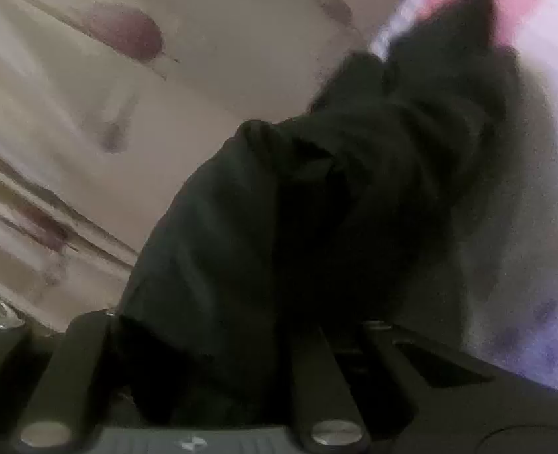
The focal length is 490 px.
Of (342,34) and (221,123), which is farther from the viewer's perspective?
(221,123)

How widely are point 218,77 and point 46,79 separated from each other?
0.379 meters

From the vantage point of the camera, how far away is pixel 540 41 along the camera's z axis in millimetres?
334

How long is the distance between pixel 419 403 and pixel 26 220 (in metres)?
1.174

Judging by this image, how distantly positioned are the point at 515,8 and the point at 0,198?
1116mm

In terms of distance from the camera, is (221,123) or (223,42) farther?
(221,123)

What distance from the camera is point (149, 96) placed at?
0.888 meters

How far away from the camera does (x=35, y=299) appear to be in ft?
4.163

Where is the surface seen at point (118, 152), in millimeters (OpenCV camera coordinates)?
(-332, -154, 985)

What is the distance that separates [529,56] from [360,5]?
16.35 inches

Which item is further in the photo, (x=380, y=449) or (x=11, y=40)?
(x=11, y=40)

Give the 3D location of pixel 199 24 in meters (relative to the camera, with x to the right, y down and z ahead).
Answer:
(-0.123, -0.326, 0.746)

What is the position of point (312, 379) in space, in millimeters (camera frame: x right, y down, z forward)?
(6, 23, 74)

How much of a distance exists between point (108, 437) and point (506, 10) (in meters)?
0.481

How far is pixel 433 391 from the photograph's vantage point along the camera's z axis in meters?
0.070

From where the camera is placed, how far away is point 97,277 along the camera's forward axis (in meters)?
1.283

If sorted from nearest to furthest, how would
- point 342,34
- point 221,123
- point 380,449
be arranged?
point 380,449 → point 342,34 → point 221,123

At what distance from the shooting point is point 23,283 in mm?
1271

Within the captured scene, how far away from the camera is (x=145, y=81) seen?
865mm

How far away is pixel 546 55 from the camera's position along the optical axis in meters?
0.318

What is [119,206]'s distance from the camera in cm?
103.0

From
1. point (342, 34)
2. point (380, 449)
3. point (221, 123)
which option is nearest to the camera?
point (380, 449)

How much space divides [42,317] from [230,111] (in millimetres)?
845
